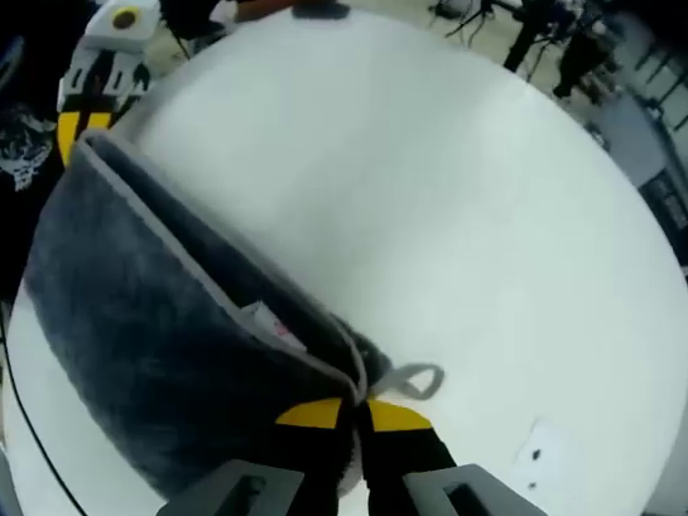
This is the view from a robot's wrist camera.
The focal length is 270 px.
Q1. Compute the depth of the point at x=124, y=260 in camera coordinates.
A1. Somewhere near 15 centimeters.

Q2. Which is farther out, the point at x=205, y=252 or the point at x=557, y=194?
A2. The point at x=557, y=194 is further.

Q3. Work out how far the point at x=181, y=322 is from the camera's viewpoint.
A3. Looks like 14 centimeters.

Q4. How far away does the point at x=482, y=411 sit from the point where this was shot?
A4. I'd estimate 14 centimeters.

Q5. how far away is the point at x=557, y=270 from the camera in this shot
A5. Maybe 18 centimeters.

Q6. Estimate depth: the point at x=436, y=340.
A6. Around 16 centimeters.

